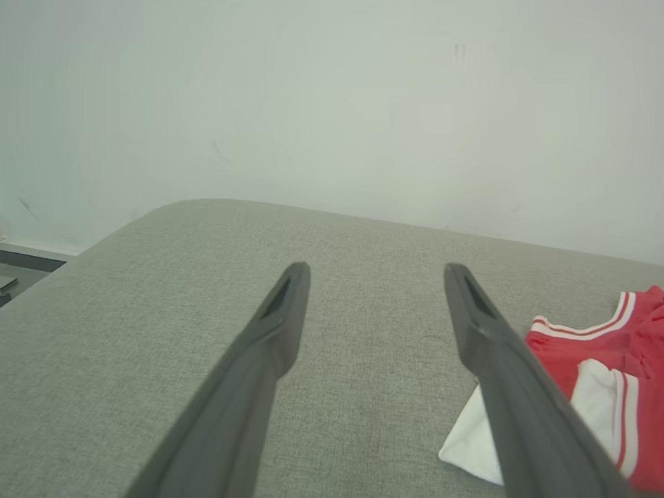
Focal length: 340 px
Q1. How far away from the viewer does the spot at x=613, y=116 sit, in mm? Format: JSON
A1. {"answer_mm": 512}

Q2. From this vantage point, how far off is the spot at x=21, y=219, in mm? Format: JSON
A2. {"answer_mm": 810}

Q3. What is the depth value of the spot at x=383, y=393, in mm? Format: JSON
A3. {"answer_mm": 224}

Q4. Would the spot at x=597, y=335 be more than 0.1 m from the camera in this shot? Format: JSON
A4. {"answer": true}

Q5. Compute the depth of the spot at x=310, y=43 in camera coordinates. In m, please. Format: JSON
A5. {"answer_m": 0.543}

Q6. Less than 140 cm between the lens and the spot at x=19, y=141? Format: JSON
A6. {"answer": true}

